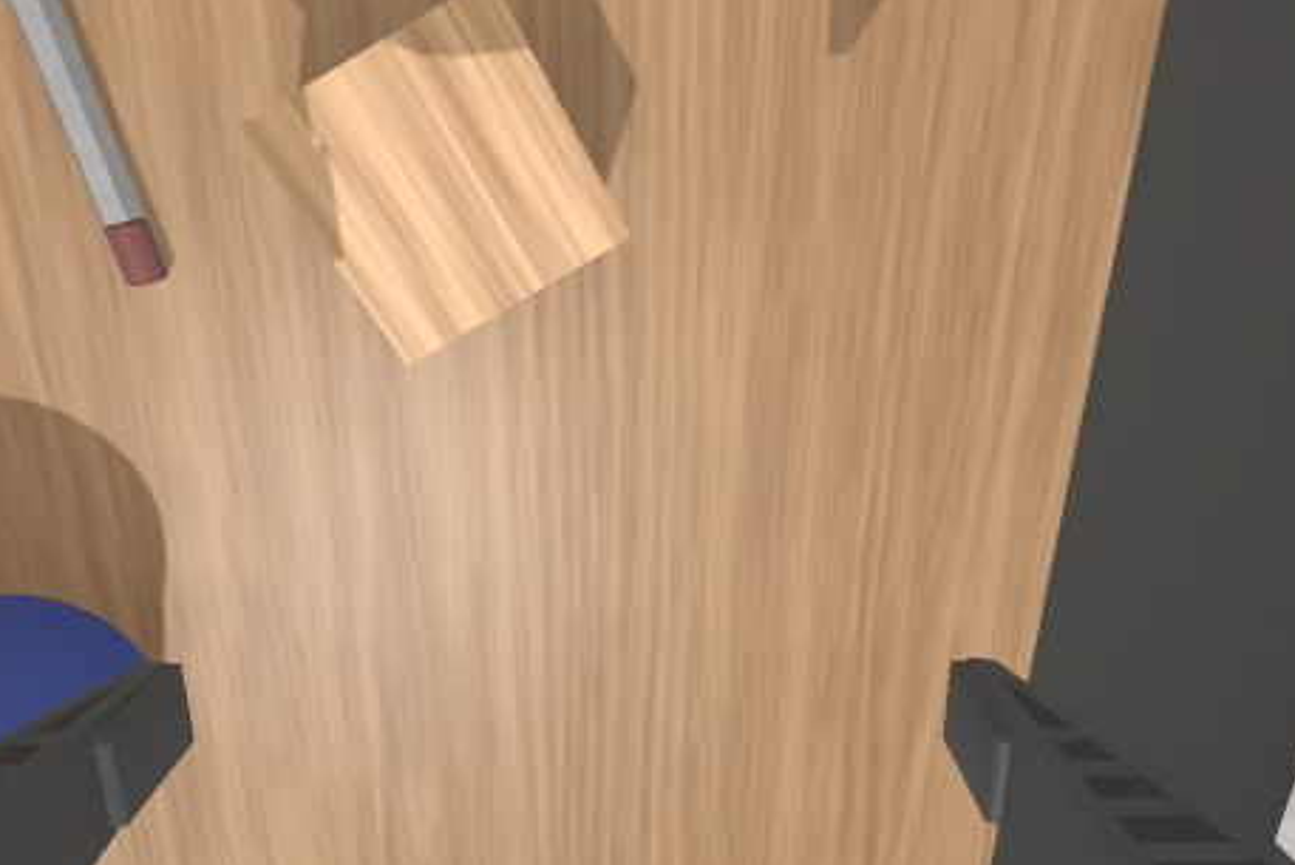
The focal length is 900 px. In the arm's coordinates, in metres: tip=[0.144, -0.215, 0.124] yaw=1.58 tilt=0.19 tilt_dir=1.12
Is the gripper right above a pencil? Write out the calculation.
Pencil: at (41, 18)
Where the gripper would land: (523, 364)
Gap right in the image ≈ -0.087 m
Gap up in the image ≈ 0.077 m
Image right, in the arm's axes = (cos(yaw), sin(yaw)) = (cos(1.58), sin(1.58)) = (-0.009, 1.000)
Image up, in the arm's axes = (-sin(yaw), cos(yaw)) = (-1.000, -0.009)
Move = gap right · image right + gap up · image up = -0.087 · (-0.009, 1.000) + 0.077 · (-1.000, -0.009) = (-0.076, -0.088) m
Target = tip + move = (0.144, -0.215) + (-0.076, -0.088) = (0.068, -0.303) m
Distance to move = √((-0.076)² + (-0.088)²) = 0.116 m
Lined up (within 0.02 m)? 0.116 ≥ 0.02, so no
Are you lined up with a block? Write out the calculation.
Block: at (440, 174)
Where the gripper would land: (523, 364)
Gap right in the image ≈ -0.013 m
Gap up in the image ≈ 0.050 m
Image right, in the arm's axes = (cos(yaw), sin(yaw)) = (cos(1.58), sin(1.58)) = (-0.009, 1.000)
Image up, in the arm's axes = (-sin(yaw), cos(yaw)) = (-1.000, -0.009)
Move = gap right · image right + gap up · image up = -0.013 · (-0.009, 1.000) + 0.050 · (-1.000, -0.009) = (-0.050, -0.013) m
Target = tip + move = (0.144, -0.215) + (-0.050, -0.013) = (0.094, -0.228) m
Distance to move = √((-0.050)² + (-0.013)²) = 0.052 m
Lined up (within 0.02 m)? 0.052 ≥ 0.02, so no
